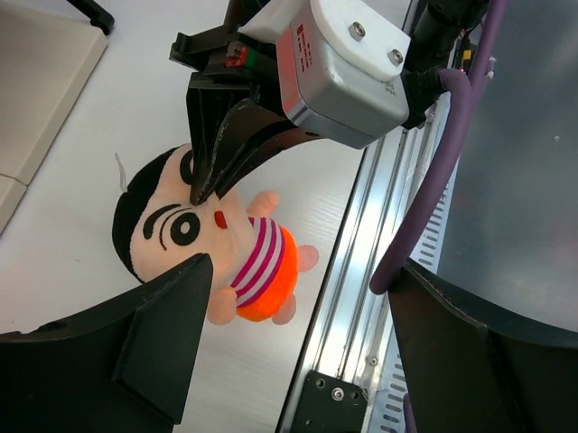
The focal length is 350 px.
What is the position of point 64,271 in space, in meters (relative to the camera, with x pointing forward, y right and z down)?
(0.388, -0.255, 0.060)

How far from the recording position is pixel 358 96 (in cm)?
11.1

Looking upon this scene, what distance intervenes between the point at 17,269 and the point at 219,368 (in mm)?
247

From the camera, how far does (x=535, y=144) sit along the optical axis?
20.73 inches

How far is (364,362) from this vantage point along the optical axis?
0.399 m

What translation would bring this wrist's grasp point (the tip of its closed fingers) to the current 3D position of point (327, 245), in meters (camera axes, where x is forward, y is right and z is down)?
(0.288, 0.041, 0.016)

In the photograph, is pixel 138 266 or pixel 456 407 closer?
pixel 456 407

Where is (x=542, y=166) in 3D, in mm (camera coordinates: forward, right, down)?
(514, 367, -75)

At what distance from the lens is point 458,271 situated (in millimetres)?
449

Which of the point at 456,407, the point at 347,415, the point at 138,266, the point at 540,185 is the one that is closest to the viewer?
the point at 456,407

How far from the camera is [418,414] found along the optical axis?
0.107m

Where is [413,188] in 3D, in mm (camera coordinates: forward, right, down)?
(479, 162, -40)

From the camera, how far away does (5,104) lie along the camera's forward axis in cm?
41.7

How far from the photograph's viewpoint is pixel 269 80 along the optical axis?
0.158m

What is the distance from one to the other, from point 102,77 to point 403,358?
0.514 metres

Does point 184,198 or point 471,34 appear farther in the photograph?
point 471,34

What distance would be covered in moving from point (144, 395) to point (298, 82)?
4.10 inches

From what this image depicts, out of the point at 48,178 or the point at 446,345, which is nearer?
the point at 446,345

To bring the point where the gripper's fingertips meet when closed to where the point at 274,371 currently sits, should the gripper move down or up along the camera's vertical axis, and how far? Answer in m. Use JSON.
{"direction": "down", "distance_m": 0.149}

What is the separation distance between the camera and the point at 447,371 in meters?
0.086

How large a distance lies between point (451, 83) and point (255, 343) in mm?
342

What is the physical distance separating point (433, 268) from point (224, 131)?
1.152 ft

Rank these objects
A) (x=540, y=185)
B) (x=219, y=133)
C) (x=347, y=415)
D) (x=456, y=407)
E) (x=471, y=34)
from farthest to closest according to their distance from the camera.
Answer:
(x=471, y=34)
(x=540, y=185)
(x=347, y=415)
(x=219, y=133)
(x=456, y=407)

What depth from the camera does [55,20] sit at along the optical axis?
46.4cm

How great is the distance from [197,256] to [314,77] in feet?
0.261

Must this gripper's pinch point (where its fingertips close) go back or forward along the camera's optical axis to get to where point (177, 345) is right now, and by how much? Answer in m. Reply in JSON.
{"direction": "back", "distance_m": 0.040}

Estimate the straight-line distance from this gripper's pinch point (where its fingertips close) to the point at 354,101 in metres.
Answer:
0.070
